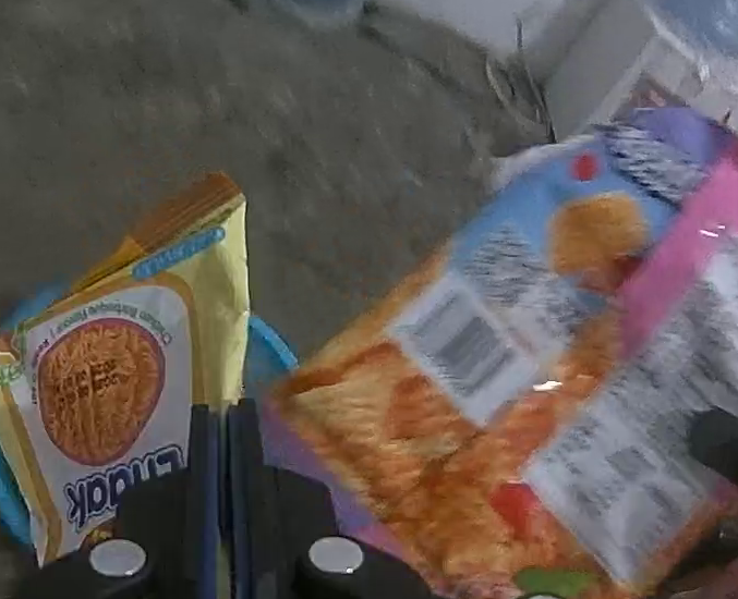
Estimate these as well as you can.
Query: Is the spot at [724, 138] or is the spot at [273, 48] the farther one from the camera?
Result: the spot at [273, 48]
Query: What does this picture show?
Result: Black gripper jaws are in front of a small upright food packet, with a larger colourful food package beside it and a grey surface behind them.
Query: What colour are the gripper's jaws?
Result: Black
Query: In this picture, how far from the camera is the spot at [282, 181]? Round it.
Result: 94 cm
Query: Is the distance from the camera to the spot at [88, 352] smaller than the distance from the camera to the spot at [310, 22]?
Result: yes
Query: Am I right that the spot at [141, 52] is closer to the camera than the yellow snack packet at pixel [119, 373], or not?
Result: no
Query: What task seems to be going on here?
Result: Handling packaged food with a gripper
